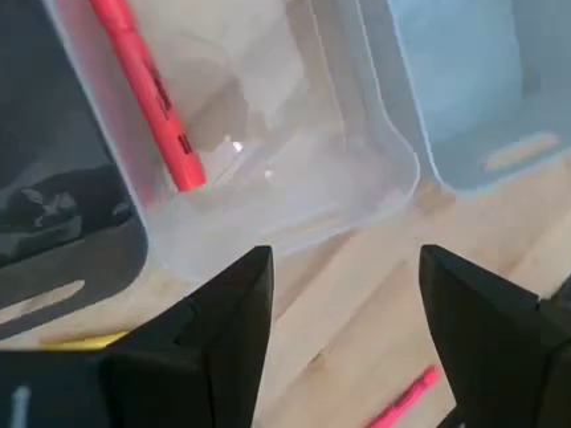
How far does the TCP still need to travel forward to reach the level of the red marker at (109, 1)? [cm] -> 14.3
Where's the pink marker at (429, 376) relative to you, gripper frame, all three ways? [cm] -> right by 9.1, down by 21.6, forward by 19.3
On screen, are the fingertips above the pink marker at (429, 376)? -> yes
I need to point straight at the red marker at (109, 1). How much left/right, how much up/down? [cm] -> left by 11.4, up by 7.3
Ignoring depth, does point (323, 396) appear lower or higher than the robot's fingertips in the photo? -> lower
